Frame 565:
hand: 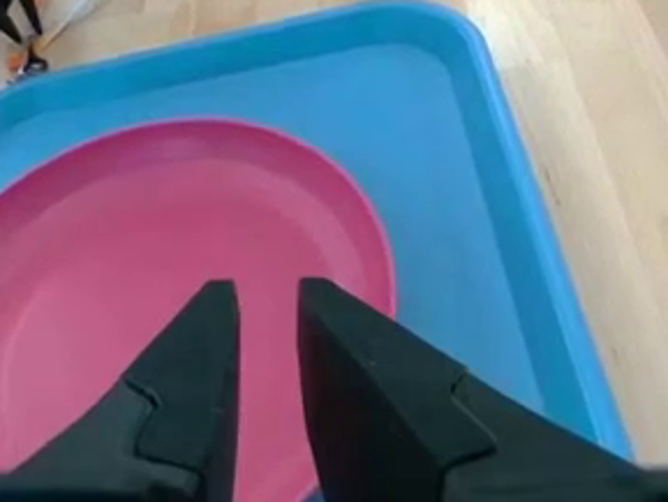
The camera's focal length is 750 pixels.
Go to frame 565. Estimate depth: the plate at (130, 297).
Roughly 0.374 m.
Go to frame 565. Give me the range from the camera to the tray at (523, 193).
Its depth is about 0.351 m.
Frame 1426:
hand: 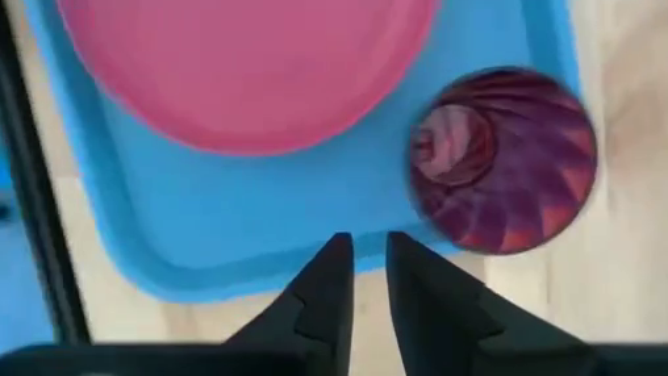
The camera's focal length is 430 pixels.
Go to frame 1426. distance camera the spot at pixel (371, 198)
Looks like 0.313 m.
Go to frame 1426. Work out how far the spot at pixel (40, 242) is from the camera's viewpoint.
It's 0.325 m away.
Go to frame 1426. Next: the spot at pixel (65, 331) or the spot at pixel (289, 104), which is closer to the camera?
Going with the spot at pixel (289, 104).
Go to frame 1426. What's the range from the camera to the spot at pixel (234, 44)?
The depth is 0.294 m.
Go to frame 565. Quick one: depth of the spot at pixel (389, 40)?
It's 0.474 m away.
